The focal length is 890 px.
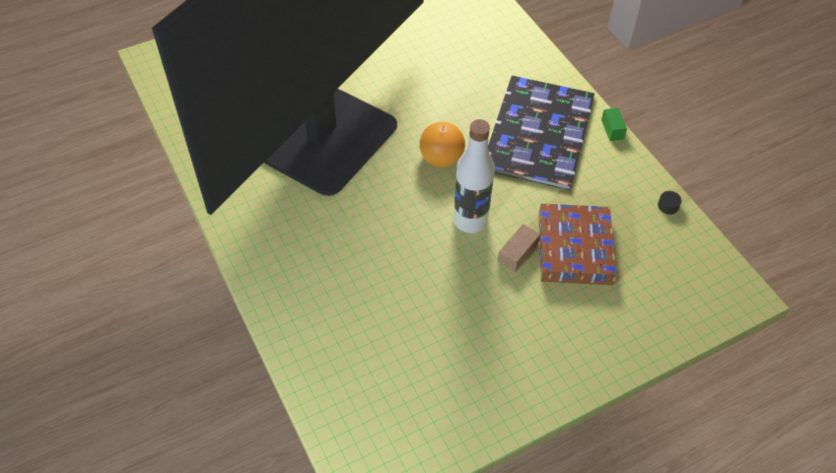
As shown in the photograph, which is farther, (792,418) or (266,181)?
(792,418)

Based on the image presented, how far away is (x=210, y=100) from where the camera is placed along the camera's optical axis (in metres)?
1.233

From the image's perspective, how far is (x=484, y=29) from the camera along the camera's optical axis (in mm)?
1797

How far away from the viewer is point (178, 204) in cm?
259.2

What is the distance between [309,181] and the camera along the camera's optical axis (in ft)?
5.076

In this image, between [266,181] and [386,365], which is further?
[266,181]

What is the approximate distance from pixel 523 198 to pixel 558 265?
168 millimetres

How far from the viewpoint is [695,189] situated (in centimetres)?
264.7

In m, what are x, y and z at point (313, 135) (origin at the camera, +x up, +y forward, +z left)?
(0.180, 1.582, 0.187)

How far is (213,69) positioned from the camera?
1.206 m

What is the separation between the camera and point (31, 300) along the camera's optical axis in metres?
2.397

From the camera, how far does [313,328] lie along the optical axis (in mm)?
1388

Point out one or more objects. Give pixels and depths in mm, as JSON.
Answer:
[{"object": "box", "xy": [519, 247], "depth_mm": 1446}, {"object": "book", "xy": [540, 132], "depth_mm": 1618}]

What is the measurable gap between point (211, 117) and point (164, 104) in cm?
45.6

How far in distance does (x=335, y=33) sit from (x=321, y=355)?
52.0 cm

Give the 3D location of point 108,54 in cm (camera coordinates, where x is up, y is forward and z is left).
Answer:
(60.6, 295.4, 103.0)

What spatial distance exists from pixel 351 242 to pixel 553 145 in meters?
0.414

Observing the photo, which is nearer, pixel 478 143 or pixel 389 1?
pixel 478 143
